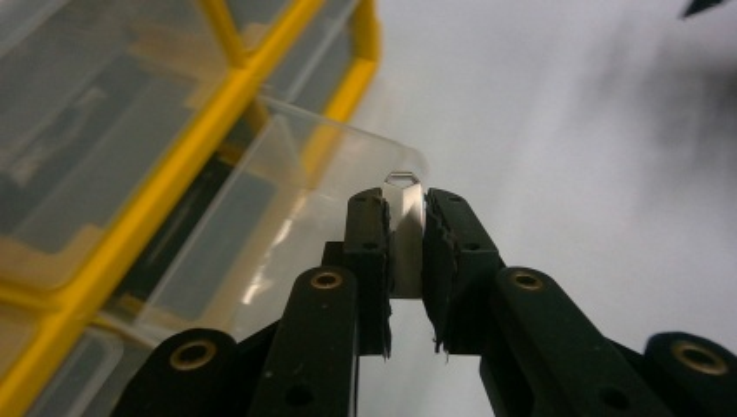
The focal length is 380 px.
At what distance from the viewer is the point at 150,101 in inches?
5.69

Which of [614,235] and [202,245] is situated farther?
[614,235]

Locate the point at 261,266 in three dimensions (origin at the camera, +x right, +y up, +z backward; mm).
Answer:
(-72, -39, -253)

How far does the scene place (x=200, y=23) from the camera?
15.0cm

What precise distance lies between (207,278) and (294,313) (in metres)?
0.138

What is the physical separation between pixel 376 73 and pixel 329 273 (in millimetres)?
291

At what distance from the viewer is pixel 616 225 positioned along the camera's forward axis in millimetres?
260

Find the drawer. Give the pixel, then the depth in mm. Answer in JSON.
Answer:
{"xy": [287, 200], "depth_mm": 250}

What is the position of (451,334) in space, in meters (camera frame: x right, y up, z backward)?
(0.017, -0.025, -0.076)

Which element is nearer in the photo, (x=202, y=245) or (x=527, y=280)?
(x=527, y=280)

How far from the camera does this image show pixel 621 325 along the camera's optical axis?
0.231 m

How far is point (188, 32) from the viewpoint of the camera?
149 millimetres

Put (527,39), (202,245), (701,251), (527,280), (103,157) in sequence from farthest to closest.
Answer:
1. (527,39)
2. (701,251)
3. (202,245)
4. (103,157)
5. (527,280)

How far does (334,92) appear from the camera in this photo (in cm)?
28.8

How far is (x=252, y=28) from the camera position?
17.2cm

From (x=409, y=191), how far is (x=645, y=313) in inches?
8.79

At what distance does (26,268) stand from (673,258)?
1.107 feet

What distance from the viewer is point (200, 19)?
149 mm
